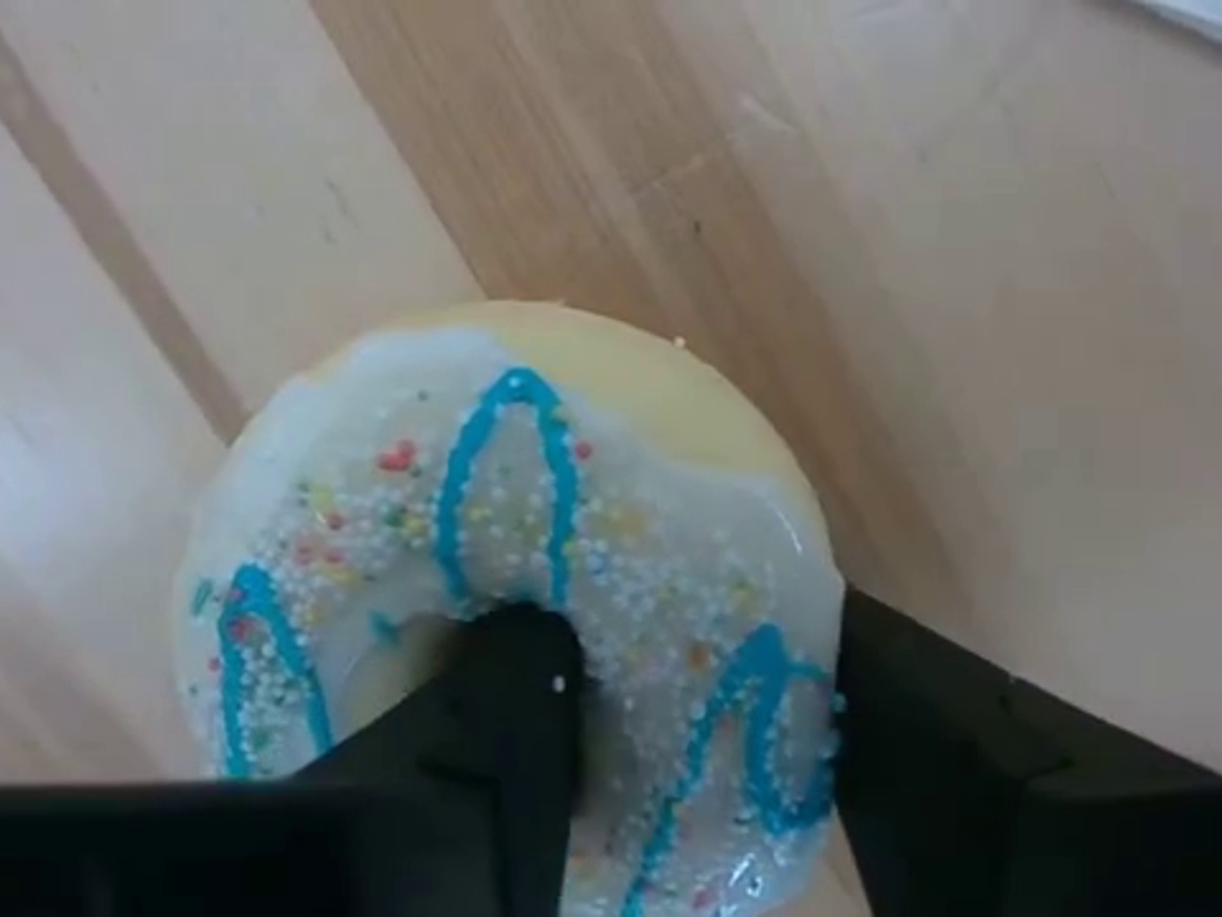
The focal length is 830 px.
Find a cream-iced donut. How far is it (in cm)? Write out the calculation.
Position in the image: (523, 548)
Edge pixels: (206, 494), (841, 699)
Span in pixels = sqrt((841 - 206)^2 + (699 - 494)^2) = 667 px
Real span ≈ 7.0 cm
Distance = focal length * real span / span in pixels = 830 * 7.0 / 667 = 8.7 cm
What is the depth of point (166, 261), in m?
0.105
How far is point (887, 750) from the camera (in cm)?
7.9
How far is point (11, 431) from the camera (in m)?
0.115
